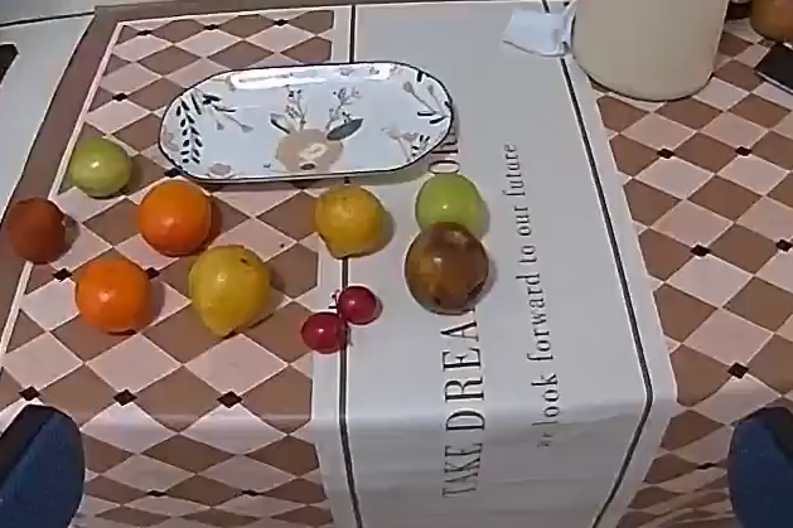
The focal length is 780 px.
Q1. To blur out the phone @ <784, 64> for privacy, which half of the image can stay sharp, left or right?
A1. Left

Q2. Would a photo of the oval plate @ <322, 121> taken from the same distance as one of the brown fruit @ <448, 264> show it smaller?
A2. No

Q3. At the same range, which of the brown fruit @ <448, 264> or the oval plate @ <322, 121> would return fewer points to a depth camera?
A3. The brown fruit

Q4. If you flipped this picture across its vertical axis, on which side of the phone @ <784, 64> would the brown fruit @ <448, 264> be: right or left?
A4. Right

